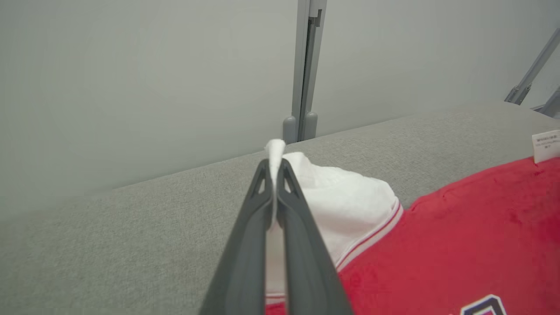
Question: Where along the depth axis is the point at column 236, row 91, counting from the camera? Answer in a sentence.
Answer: That's 50.6cm.

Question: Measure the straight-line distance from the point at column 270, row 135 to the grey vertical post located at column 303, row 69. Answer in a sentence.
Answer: That's roughly 20.0cm.

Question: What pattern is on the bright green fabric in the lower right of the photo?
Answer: The fabric in the lower right is red, not green.

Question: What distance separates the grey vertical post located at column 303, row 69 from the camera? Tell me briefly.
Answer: Looks like 54.5cm.

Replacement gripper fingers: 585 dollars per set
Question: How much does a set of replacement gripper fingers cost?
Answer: 585 dollars

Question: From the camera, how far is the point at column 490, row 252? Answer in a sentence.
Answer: The point at column 490, row 252 sits about 18.9cm away.

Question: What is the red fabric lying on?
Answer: The red fabric is lying on a grey, speckled surface.

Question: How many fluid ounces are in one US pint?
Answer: There are 16 US fluid ounces in one US pint.

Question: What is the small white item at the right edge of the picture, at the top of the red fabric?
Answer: A white label

